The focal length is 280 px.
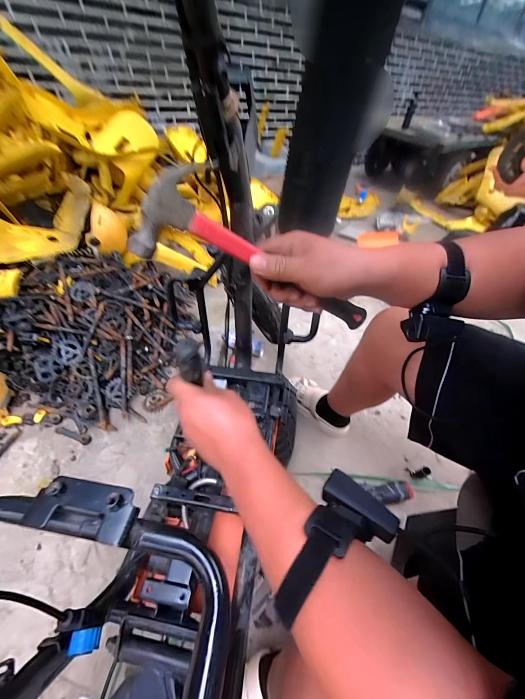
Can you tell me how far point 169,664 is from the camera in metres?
0.36

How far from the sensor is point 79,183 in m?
1.52

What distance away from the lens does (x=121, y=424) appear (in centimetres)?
88.9

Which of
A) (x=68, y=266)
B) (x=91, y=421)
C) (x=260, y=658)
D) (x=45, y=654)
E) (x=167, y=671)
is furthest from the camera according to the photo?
(x=68, y=266)

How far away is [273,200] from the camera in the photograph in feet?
6.85

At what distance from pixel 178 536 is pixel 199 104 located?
406mm

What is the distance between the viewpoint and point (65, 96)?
1798 mm

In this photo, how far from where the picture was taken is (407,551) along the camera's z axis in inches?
23.94

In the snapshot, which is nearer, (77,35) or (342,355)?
(342,355)

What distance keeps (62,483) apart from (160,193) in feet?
0.75

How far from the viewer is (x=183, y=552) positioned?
0.18m

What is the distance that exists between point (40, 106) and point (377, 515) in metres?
2.28

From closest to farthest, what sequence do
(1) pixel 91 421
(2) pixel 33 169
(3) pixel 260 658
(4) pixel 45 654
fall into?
1. (4) pixel 45 654
2. (3) pixel 260 658
3. (1) pixel 91 421
4. (2) pixel 33 169

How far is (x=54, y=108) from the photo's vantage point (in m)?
1.55

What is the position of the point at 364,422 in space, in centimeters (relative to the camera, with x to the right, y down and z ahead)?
(35.8, 25.6, 97.5)

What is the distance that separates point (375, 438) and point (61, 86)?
2690 millimetres

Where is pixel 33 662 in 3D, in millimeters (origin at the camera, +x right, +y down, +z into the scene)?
(-241, 330, 293)

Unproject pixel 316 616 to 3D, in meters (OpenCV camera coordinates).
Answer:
(0.036, 0.180, 0.187)

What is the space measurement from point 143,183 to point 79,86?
1.903ft

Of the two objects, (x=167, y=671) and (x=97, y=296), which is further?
(x=97, y=296)

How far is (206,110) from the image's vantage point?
0.30 m

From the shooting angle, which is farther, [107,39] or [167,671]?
[107,39]

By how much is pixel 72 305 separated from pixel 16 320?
0.17m
